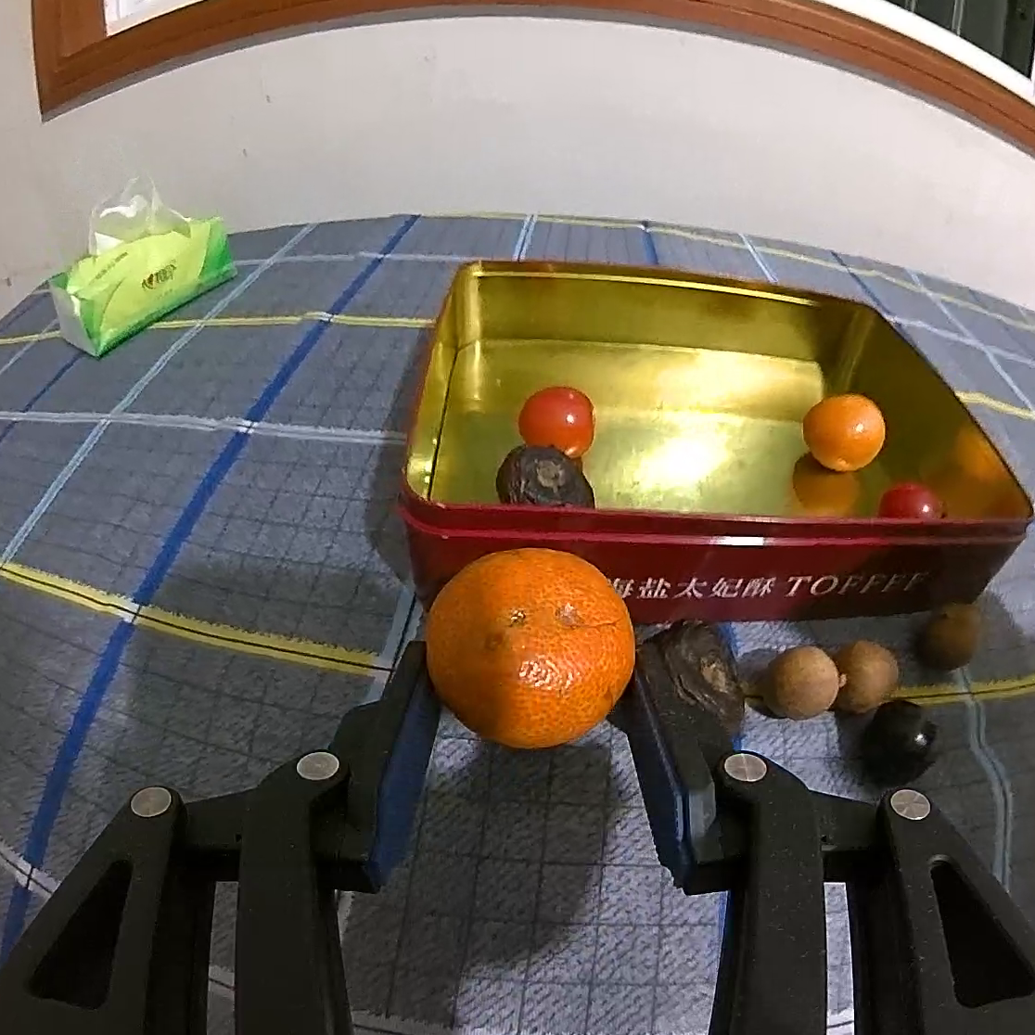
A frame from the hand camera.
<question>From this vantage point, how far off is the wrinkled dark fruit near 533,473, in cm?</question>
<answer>19.6 centimeters</answer>
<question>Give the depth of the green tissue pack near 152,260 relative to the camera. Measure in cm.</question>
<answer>30.9 centimeters</answer>
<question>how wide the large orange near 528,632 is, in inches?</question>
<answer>1.5 inches</answer>
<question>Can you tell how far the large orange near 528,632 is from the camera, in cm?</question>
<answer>9.6 centimeters</answer>
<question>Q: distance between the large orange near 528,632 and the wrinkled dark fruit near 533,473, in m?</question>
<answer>0.105 meters</answer>
